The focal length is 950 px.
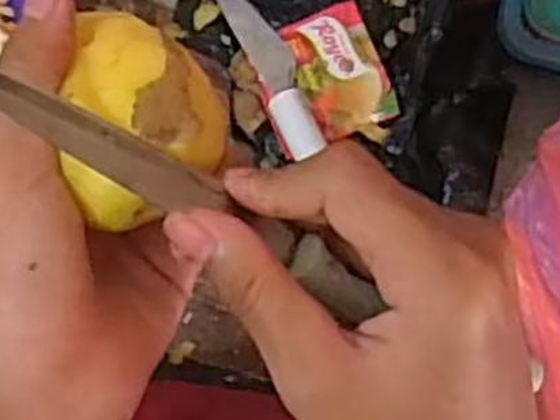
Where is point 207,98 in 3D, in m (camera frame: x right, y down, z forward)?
(-0.022, -0.033, 0.288)

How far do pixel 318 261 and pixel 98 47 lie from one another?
0.092 m

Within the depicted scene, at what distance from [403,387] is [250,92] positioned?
386 millimetres

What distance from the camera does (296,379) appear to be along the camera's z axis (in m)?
0.264

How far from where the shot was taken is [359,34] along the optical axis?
61.6cm

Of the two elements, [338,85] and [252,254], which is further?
[338,85]

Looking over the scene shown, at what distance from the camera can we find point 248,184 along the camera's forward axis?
0.279m

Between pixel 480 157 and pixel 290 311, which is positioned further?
pixel 480 157

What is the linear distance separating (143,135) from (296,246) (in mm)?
59

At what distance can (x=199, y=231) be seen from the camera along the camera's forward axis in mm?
267

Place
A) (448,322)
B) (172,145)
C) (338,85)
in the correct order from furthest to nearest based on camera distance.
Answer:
(338,85) > (172,145) > (448,322)

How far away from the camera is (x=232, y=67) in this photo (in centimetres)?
62.1

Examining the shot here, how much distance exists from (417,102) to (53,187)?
37.0cm

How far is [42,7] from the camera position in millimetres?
280

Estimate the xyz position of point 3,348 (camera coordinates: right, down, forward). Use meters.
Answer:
(-0.079, 0.040, 0.269)

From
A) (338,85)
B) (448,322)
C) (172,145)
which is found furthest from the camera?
(338,85)

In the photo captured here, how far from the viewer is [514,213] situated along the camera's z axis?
1.892ft

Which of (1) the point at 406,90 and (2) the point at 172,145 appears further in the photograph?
(1) the point at 406,90

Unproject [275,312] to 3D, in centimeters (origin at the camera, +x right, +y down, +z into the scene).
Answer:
(-0.1, 2.9, 26.4)

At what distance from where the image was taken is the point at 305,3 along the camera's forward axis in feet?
2.022

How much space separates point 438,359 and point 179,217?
82mm

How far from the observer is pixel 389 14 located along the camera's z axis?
2.037 feet

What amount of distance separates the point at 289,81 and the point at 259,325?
36.9 cm
